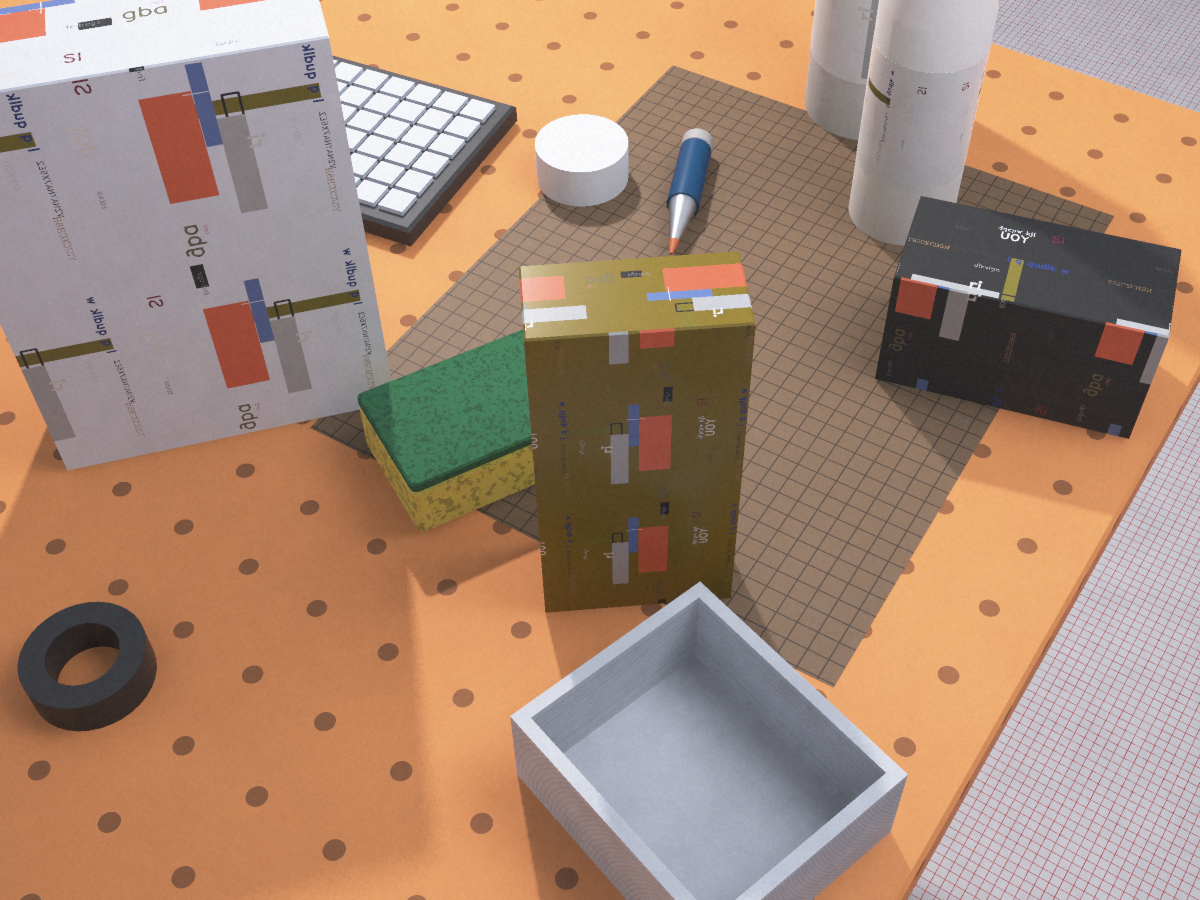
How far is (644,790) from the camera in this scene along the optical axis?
1.954 feet

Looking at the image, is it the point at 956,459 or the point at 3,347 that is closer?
the point at 956,459

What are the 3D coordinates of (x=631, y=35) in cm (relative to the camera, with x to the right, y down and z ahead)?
(2.1, -27.6, 96.0)

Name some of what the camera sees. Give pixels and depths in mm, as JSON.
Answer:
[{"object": "box", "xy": [1028, 315], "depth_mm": 684}]

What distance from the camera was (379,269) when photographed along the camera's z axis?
0.812 meters

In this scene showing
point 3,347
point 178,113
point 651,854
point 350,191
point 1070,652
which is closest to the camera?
point 651,854

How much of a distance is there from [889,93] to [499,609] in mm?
339

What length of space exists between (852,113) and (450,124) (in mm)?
243

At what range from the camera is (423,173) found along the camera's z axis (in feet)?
2.773

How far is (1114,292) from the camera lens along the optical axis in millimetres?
686

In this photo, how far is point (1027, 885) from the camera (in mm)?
1553

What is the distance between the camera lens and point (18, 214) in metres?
0.602

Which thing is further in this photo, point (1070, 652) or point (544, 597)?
point (1070, 652)

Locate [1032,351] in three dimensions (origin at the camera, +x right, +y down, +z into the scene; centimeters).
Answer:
(21.0, -4.8, 70.0)

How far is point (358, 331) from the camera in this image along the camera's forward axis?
701 mm

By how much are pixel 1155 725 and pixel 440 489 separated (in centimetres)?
127.4

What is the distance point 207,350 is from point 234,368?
0.018 meters

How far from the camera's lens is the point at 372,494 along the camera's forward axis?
2.314 feet
